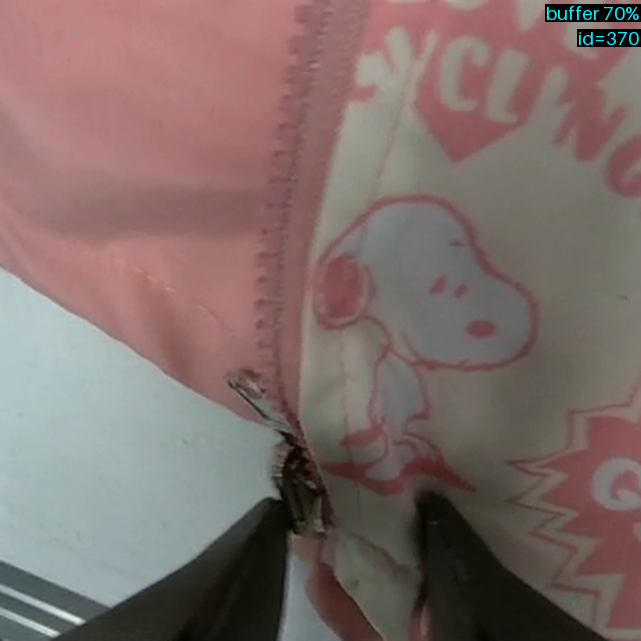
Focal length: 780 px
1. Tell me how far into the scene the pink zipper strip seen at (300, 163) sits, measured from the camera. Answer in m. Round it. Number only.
0.11
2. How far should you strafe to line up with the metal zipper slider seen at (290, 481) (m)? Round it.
left: 0.01
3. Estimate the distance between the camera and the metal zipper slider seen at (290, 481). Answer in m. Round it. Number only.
0.14
